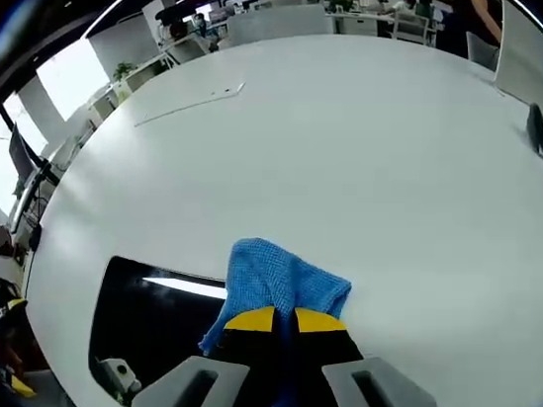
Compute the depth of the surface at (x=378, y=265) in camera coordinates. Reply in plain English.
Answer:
The surface at (x=378, y=265) sits 133 mm from the camera.
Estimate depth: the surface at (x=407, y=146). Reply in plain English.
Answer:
The surface at (x=407, y=146) sits 194 mm from the camera.
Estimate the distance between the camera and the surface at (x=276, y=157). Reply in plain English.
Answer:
In camera coordinates, the surface at (x=276, y=157) has a depth of 221 mm.
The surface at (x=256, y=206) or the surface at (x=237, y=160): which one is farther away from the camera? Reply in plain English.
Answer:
Of the surface at (x=256, y=206) and the surface at (x=237, y=160), the camera is farther from the surface at (x=237, y=160).
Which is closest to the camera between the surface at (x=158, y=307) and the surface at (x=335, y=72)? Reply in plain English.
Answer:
Of the surface at (x=158, y=307) and the surface at (x=335, y=72), nearest the camera position is the surface at (x=158, y=307).
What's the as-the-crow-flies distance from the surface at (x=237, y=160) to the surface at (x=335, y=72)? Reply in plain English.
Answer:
The surface at (x=335, y=72) lies at a distance from the surface at (x=237, y=160) of about 297 mm.
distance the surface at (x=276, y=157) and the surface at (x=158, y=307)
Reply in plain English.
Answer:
The real-world distance between the surface at (x=276, y=157) and the surface at (x=158, y=307) is approximately 188 mm.
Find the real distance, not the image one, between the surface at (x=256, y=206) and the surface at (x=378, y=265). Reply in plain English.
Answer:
The distance from the surface at (x=256, y=206) to the surface at (x=378, y=265) is 114 mm.
